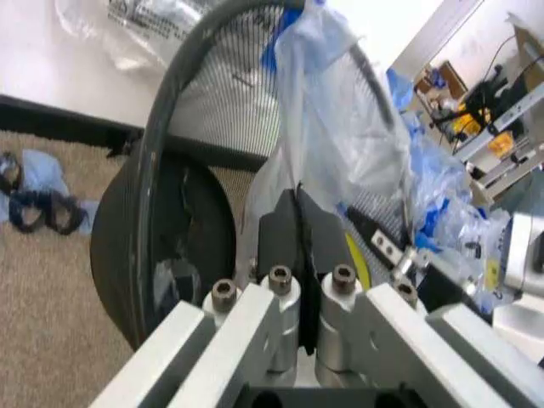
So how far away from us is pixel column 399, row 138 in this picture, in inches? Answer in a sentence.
Looking through the camera, pixel column 399, row 138 is about 9.2 in away.

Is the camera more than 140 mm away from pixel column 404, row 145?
yes

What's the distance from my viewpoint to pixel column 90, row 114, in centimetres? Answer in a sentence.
The depth of pixel column 90, row 114 is 46.8 cm.

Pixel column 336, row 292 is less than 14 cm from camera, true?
yes

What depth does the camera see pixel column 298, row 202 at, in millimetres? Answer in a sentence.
The camera is separated from pixel column 298, row 202 by 128 mm.

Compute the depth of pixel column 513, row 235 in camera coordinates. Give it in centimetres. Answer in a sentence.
In camera coordinates, pixel column 513, row 235 has a depth of 20.0 cm.

